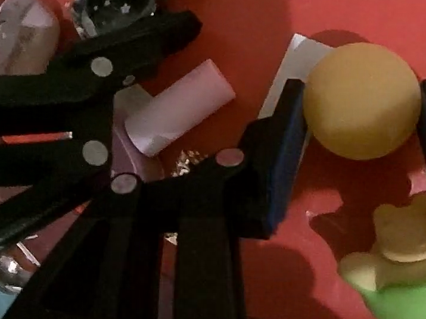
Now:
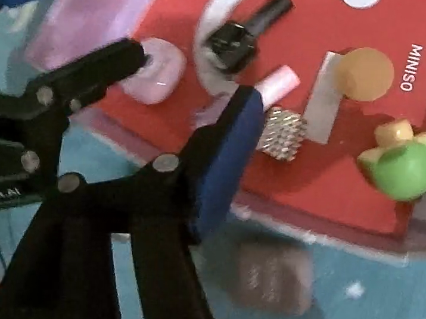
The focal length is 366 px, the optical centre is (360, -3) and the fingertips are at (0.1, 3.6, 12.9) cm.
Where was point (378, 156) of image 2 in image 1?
[381, 280]
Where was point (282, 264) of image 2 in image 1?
out of view
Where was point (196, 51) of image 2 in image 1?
[73, 17]
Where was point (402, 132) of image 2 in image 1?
out of view
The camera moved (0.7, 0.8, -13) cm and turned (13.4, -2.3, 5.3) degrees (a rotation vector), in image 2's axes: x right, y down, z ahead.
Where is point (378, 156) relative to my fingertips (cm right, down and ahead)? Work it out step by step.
Match in image 1: (381, 280)
Lens distortion: too large to triangulate
Depth ≈ 19.0 cm
Right of the camera ≈ 1.0 cm
Down from the camera ≈ 8.9 cm
From the fingertips = (right, down, depth) − fingertips = (1.0, 8.9, 19.0) − (0.1, 3.6, 12.9) = (0.9, 5.3, 6.1) cm
Between the fingers? no
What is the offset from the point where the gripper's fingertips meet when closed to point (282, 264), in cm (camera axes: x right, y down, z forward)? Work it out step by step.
Match in image 1: out of view, so can't triangulate
Depth ≈ 16.5 cm
Right of the camera ≈ -4.5 cm
Down from the camera ≈ 15.3 cm
From the fingertips = (right, down, depth) − fingertips = (-4.5, 15.3, 16.5) − (0.1, 3.6, 12.9) = (-4.6, 11.7, 3.6) cm
Between the fingers? no
